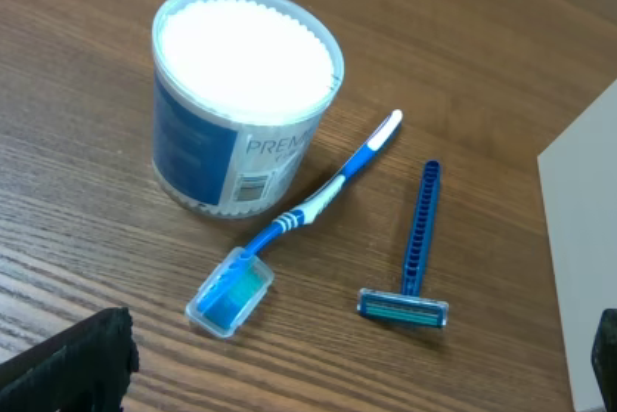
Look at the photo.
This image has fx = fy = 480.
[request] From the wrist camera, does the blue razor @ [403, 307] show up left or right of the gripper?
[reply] Right for the blue razor @ [403, 307].
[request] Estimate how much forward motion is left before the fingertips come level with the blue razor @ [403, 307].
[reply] 108 millimetres or so.
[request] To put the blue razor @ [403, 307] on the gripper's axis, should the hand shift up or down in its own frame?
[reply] Shift down.
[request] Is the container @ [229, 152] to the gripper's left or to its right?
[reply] Left, judging by the image.
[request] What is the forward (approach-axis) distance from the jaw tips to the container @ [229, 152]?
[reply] Still 109 millimetres.
